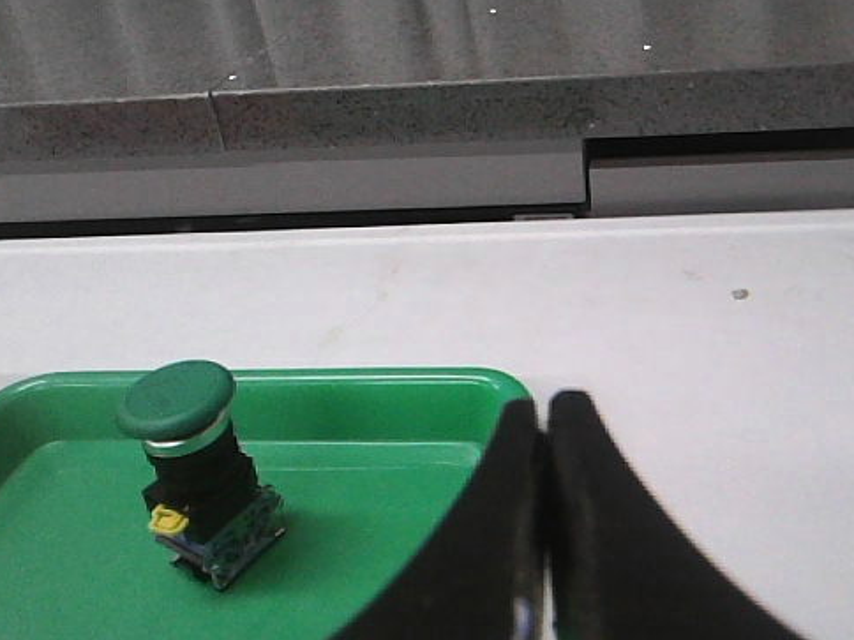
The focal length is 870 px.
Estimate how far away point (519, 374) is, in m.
0.421
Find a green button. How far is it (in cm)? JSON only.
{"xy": [193, 469], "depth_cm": 29.8}
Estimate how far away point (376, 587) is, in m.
0.315
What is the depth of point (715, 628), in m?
0.064
